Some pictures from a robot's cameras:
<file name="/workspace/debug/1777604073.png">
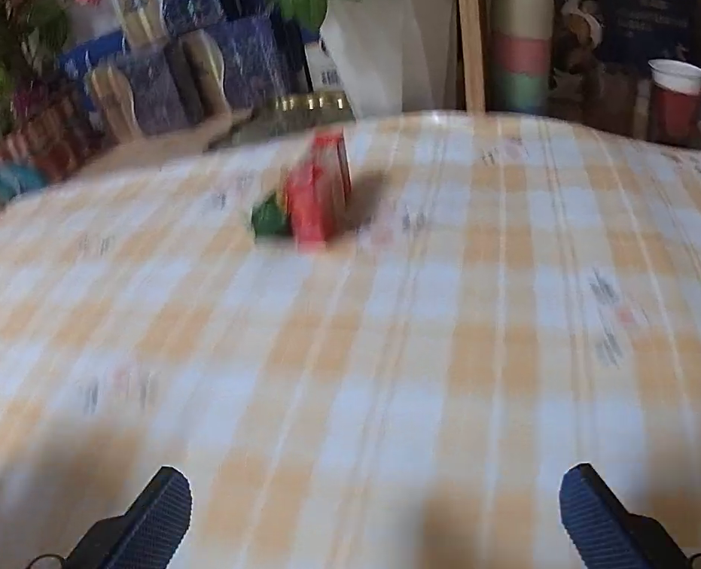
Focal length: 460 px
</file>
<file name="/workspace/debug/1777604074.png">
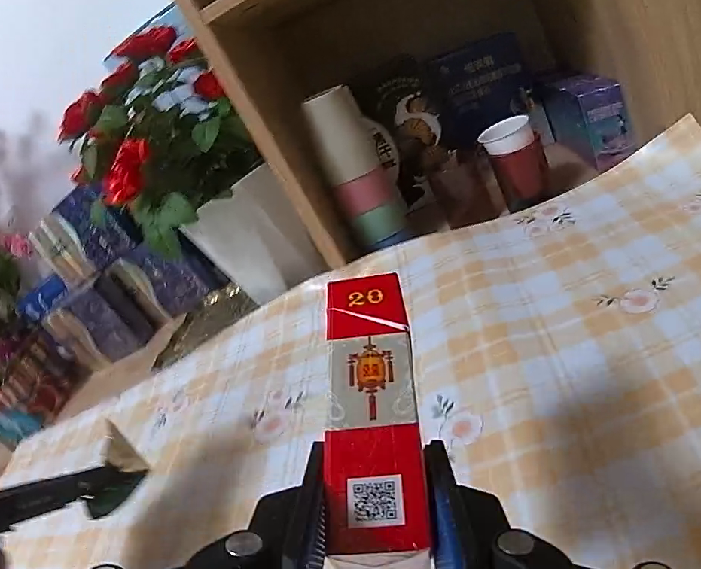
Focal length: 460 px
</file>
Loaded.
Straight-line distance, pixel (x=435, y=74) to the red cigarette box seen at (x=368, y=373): 25.6 inches.
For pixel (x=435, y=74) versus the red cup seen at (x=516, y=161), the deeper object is pixel (x=435, y=74).
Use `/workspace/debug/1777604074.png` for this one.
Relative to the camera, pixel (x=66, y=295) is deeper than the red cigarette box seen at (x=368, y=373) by 29.5 inches.
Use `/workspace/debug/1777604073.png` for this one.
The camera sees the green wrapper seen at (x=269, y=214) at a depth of 13.7 inches.
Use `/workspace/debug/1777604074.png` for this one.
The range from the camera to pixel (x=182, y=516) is 13.4 inches.
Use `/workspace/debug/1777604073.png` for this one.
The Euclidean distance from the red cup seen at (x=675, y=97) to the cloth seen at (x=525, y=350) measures 15.7 inches.
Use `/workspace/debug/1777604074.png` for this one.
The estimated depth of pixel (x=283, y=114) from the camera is 20.4 inches.
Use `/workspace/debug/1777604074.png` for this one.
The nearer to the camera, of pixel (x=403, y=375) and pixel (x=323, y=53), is pixel (x=403, y=375).
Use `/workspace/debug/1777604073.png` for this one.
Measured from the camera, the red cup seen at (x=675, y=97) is 15.7 inches away.
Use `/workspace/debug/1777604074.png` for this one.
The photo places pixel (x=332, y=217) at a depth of 21.1 inches.
